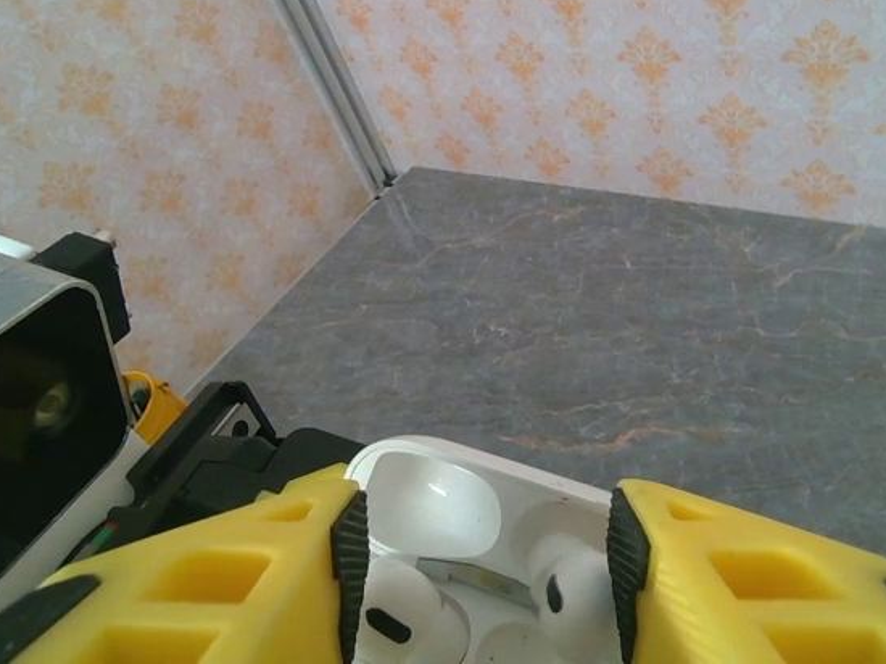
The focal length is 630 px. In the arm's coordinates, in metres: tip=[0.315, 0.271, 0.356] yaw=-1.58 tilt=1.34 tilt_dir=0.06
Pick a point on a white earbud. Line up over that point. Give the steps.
White earbud: at (409, 627)
Where the gripper would land: (523, 564)
Gap right in the picture ≈ -0.019 m
Gap up in the picture ≈ -0.008 m
Picture right, in the arm's axes = (cos(yaw), sin(yaw)) = (cos(-1.58), sin(-1.58)) = (-0.009, -1.000)
Picture up, in the arm's axes = (-sin(yaw), cos(yaw)) = (1.000, -0.009)
Move = gap right × picture right + gap up × picture up = -0.019 × (-0.009, -1.000) + (-0.008) × (1.000, -0.009) = (-0.008, 0.019) m
Goal = tip + move = (0.315, 0.271) + (-0.008, 0.019) = (0.307, 0.290) m
Length of the move = √((-0.008)² + 0.019²) = 0.021 m
Lined up before moving (within 0.02 m)? 0.021 ≥ 0.02, so no
